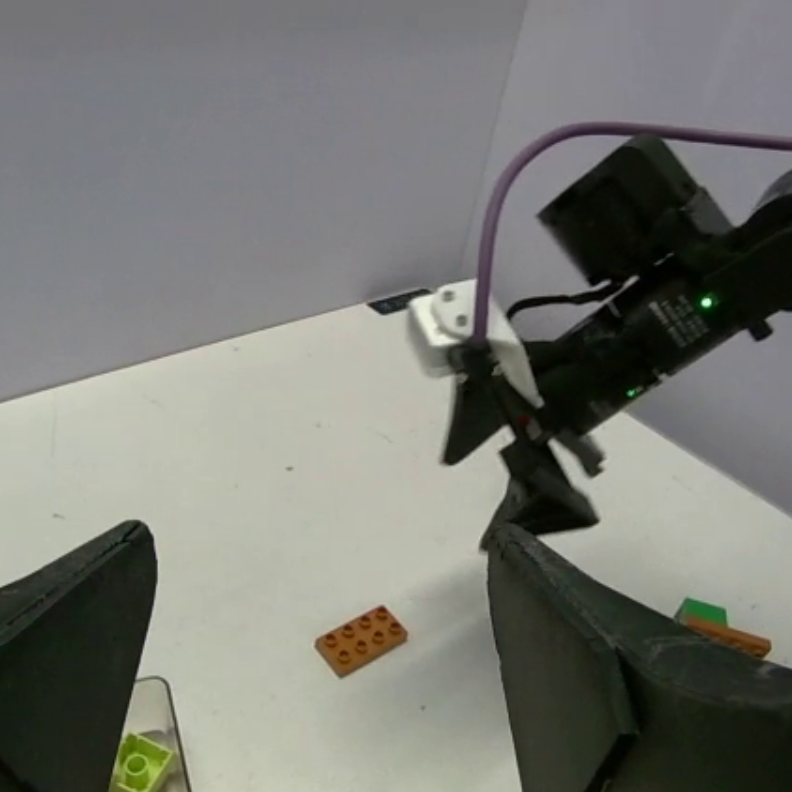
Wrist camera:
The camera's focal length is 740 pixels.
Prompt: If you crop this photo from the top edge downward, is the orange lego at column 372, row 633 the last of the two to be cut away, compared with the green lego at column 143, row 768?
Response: no

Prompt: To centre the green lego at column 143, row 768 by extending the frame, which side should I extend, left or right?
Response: left

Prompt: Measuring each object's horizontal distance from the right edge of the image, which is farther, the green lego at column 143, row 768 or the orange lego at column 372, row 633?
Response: the green lego

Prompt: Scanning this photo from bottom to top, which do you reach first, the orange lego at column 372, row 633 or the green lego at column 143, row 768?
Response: the green lego

